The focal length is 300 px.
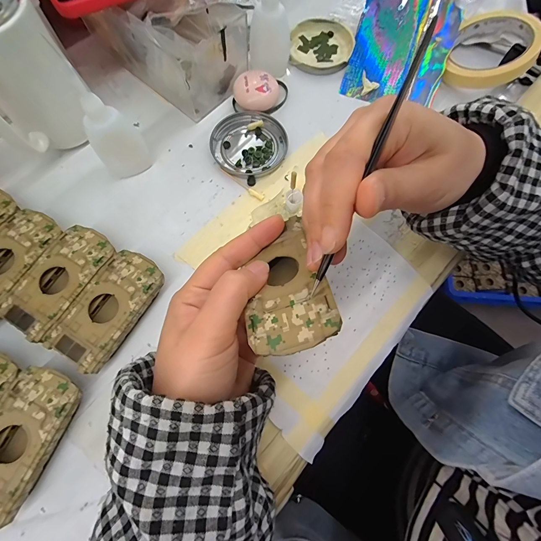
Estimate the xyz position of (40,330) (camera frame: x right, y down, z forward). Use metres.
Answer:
(-0.182, 0.047, 0.237)

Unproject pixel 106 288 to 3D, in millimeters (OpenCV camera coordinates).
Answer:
(-136, 15, 250)

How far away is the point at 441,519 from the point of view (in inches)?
7.84

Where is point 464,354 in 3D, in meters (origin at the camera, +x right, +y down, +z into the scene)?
(0.265, 0.114, 0.412)

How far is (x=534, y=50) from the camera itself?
1.019 feet

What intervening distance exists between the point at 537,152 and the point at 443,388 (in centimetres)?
23.7

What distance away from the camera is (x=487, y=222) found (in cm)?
20.1

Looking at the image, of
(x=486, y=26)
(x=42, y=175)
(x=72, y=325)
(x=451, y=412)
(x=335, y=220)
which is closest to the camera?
(x=335, y=220)

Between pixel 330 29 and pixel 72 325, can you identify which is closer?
pixel 72 325

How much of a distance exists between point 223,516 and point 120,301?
6.75 inches

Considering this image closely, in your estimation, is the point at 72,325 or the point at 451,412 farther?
the point at 451,412

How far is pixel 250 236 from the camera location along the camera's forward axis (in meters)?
0.19

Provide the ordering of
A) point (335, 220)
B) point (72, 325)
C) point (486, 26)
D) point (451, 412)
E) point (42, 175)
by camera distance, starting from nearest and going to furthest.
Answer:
point (335, 220) → point (72, 325) → point (451, 412) → point (42, 175) → point (486, 26)

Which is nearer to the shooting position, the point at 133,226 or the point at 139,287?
the point at 139,287

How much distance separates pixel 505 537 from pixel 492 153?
0.23 meters

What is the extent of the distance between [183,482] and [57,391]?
0.15m

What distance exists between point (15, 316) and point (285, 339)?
0.748 feet

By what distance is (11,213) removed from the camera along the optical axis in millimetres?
272

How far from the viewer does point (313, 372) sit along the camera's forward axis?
0.831 ft

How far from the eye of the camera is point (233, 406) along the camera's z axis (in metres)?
0.15

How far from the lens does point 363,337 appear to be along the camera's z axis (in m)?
0.26

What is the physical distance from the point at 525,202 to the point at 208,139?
0.28m

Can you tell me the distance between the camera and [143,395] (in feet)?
0.46
